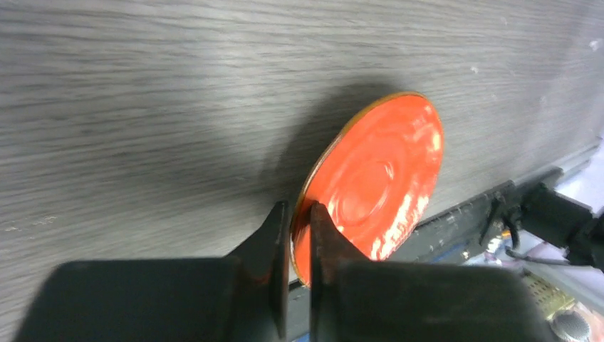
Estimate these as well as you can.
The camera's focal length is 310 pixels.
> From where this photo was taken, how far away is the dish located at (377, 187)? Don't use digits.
Seventeen centimetres.
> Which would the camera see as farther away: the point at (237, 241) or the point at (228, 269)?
The point at (237, 241).
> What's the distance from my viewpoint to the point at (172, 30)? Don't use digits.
Nine centimetres.
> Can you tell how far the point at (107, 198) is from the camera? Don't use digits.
Ten centimetres.
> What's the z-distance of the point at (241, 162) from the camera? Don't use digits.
Thirteen centimetres.
